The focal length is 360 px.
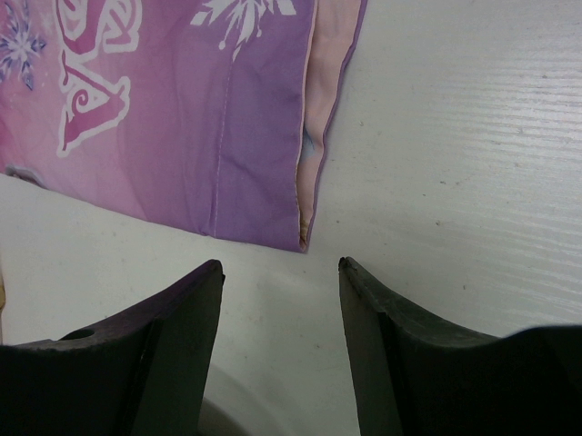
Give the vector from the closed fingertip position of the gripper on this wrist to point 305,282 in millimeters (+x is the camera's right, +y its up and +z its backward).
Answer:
(11, -10, -17)

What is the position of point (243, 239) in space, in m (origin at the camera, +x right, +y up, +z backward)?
(-0.025, -0.009, -0.181)

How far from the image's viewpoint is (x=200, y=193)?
193 mm

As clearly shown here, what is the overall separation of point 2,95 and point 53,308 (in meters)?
0.183

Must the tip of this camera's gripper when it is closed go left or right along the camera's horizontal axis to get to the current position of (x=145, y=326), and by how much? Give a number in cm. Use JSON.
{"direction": "left", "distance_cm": 2.8}

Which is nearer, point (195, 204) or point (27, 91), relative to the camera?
point (195, 204)

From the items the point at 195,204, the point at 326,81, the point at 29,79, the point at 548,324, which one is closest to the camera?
the point at 548,324

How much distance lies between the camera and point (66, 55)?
248 millimetres

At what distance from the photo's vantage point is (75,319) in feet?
0.904

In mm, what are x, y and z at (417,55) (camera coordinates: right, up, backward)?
(49, 64, -139)

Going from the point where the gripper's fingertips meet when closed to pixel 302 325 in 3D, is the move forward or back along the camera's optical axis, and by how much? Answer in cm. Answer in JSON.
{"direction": "forward", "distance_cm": 2.1}

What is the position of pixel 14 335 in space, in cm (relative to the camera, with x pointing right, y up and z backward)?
(-25.3, -10.5, -32.3)

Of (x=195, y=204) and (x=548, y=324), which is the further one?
(x=195, y=204)

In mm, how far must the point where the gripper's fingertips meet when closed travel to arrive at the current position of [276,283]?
27

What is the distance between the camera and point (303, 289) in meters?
0.167

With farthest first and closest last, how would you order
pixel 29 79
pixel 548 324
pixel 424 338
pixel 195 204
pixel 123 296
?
pixel 29 79, pixel 123 296, pixel 195 204, pixel 548 324, pixel 424 338

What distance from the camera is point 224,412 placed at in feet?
0.661

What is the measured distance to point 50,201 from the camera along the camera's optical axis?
0.272m

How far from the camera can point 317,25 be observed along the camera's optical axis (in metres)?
0.159

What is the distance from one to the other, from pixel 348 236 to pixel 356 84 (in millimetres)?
64

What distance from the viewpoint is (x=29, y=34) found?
0.269m

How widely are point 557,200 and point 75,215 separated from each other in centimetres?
28.1

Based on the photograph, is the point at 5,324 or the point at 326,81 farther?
the point at 5,324

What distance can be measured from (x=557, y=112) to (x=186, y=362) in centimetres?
14.2

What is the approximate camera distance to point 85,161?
9.75 inches

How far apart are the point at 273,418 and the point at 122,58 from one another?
0.749 ft

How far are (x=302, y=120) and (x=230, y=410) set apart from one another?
161 mm
